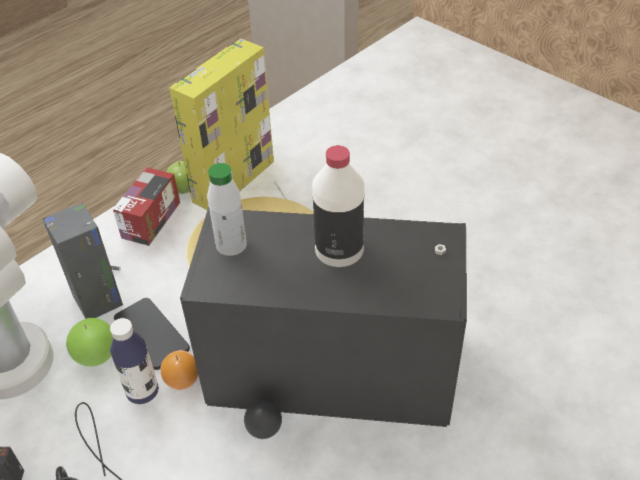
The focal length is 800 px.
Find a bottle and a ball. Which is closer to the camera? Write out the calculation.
Bottle: at (338, 210), depth ≈ 100.6 cm
Ball: at (262, 419), depth ≈ 115.0 cm
Compare the depths: 100.6 < 115.0
Closer: bottle
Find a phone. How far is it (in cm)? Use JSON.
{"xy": [153, 330], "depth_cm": 132.6}
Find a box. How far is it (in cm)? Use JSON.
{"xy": [224, 118], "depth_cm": 143.0}
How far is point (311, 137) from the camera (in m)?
1.69
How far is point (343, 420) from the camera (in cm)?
120.5
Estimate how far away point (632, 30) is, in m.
1.62
